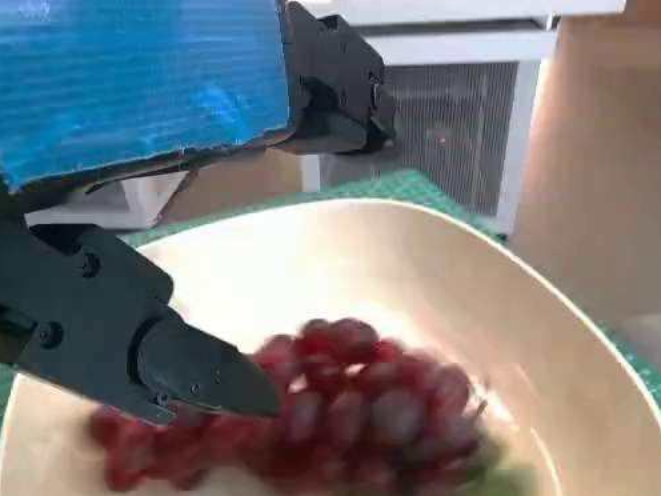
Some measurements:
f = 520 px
<question>Measure the straight-line distance from the red grapes seen at [321, 428] to pixel [332, 298]. Roughly is fine.</question>
<answer>~12 centimetres</answer>
<question>How far is pixel [477, 92] from where the picture was taken? Roughly is fine.</question>
<answer>~148 centimetres</answer>
<question>closest to cam between the red grapes seen at [321, 428] and pixel [332, 298]?</question>
<answer>the red grapes seen at [321, 428]</answer>
<question>Give an estimate of the distance between pixel [623, 246] and pixel [533, 251]. Roughly is fine.</question>
<answer>~27 centimetres</answer>
<question>Which of the two, pixel [533, 251] or pixel [335, 334], is further from the camera?</question>
<answer>pixel [533, 251]</answer>
